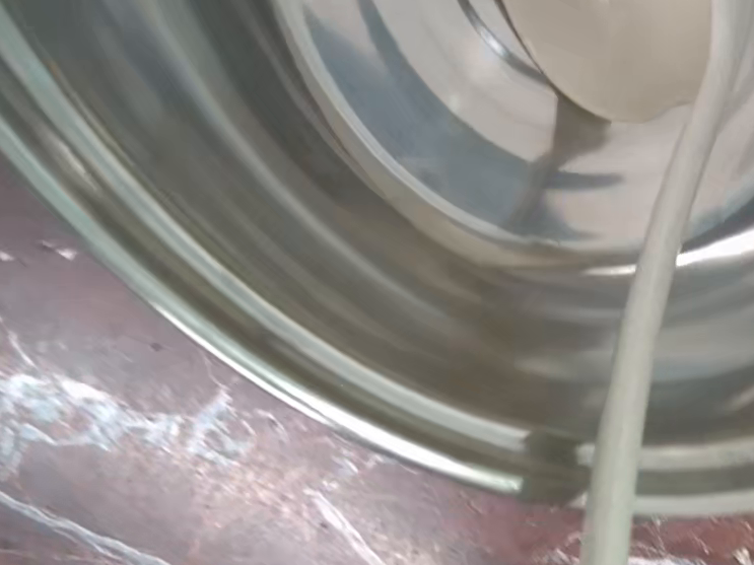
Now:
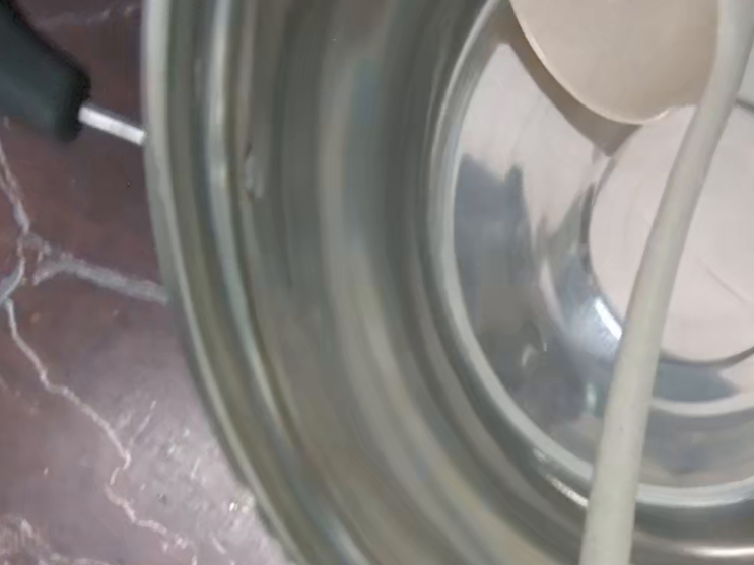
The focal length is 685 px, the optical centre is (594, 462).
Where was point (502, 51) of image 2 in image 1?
out of view
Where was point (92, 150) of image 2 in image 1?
out of view
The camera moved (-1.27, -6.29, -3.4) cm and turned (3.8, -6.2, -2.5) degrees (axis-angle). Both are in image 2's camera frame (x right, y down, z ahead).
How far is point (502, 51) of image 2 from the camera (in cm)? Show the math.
Same point in image 1: out of view, so can't triangulate
Depth by eye ~ 22.0 cm
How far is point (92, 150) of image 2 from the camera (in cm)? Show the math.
Same point in image 1: out of view, so can't triangulate
Depth by eye ~ 21.5 cm
